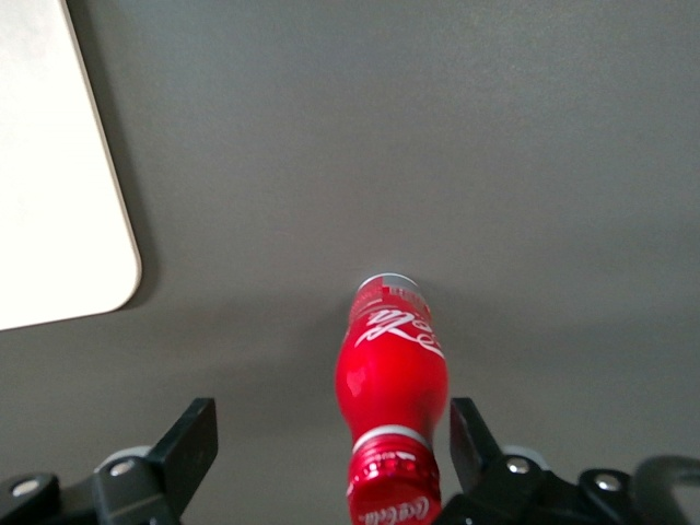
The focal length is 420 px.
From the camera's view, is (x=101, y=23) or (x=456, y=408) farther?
(x=101, y=23)

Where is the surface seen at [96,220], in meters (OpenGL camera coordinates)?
(-0.173, 0.029, -0.280)

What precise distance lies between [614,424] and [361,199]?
244 mm

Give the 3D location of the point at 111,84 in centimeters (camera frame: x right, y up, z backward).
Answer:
(-15.5, 11.4, -26.5)

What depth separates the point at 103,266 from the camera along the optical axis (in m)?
0.286

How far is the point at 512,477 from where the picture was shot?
3.61 inches

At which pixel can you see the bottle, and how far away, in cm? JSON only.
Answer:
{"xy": [391, 384], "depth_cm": 15.5}

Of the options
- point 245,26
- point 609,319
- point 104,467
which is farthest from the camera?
point 609,319

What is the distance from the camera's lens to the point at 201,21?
257 mm

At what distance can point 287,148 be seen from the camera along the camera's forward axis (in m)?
0.272

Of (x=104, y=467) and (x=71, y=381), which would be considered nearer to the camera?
(x=104, y=467)

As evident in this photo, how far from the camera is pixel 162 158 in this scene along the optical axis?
274mm

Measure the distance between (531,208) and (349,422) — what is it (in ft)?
0.625

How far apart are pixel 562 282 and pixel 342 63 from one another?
0.203m

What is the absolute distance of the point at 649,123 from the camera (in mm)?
261

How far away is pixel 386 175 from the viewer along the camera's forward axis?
0.897 ft

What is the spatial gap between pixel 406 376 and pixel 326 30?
213 millimetres

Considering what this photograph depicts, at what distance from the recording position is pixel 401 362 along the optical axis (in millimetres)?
162
